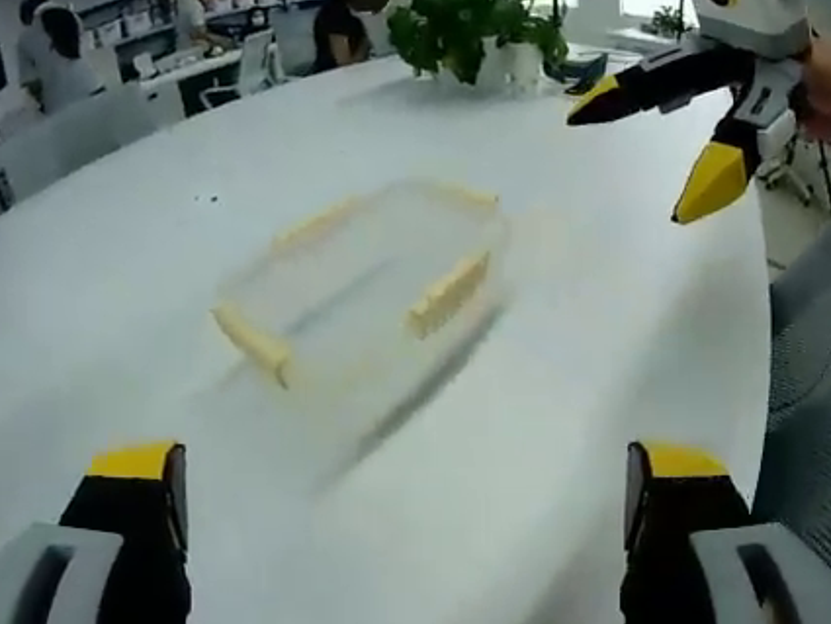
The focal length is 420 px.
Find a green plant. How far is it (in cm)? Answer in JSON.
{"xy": [438, 34], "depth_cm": 71.2}
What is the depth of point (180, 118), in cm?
255.9
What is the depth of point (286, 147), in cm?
61.1
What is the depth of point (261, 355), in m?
0.174
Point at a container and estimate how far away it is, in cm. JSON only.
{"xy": [350, 317], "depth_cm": 29.3}
